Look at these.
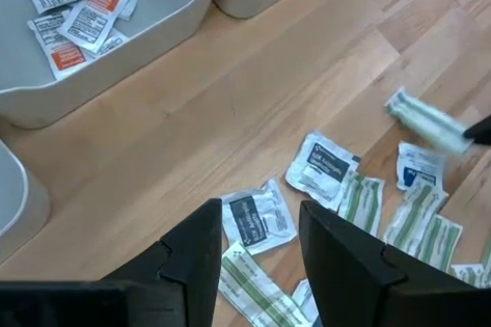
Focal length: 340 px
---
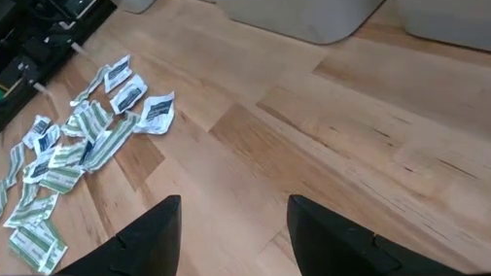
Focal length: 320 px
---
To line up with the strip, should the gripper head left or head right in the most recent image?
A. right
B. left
B. left
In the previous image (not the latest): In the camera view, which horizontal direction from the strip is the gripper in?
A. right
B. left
B. left
